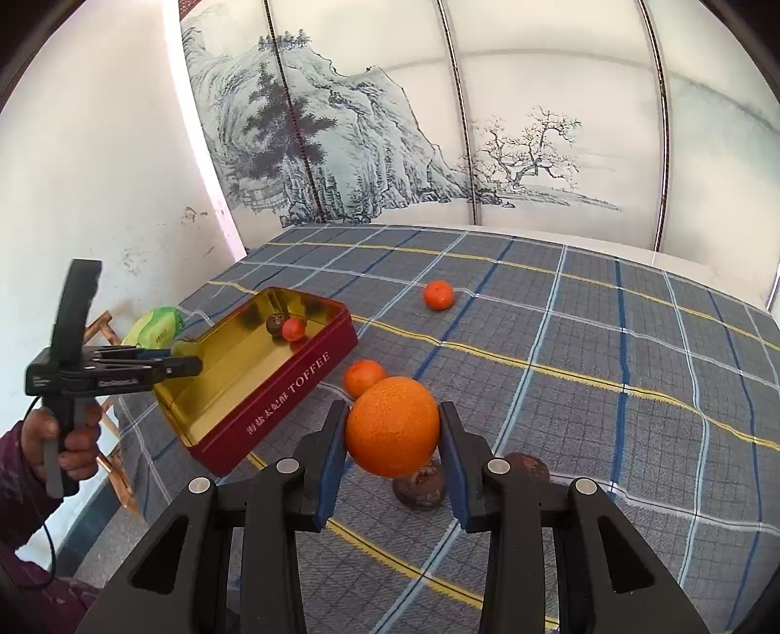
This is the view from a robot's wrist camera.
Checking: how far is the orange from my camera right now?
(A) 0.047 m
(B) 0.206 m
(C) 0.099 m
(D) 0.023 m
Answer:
C
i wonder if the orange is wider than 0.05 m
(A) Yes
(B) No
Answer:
B
